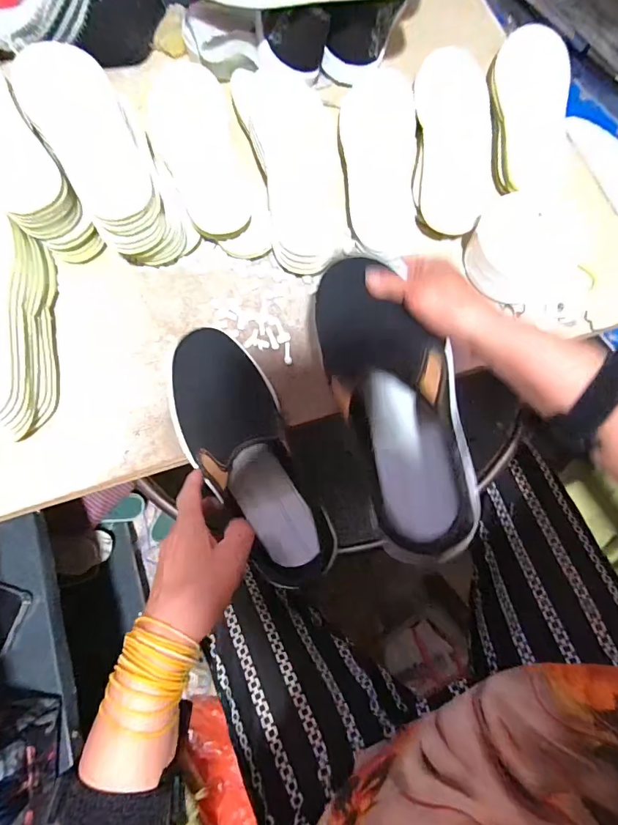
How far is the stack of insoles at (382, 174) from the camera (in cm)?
49.2
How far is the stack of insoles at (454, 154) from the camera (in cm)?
50.0
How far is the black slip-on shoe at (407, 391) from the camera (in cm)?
32.1
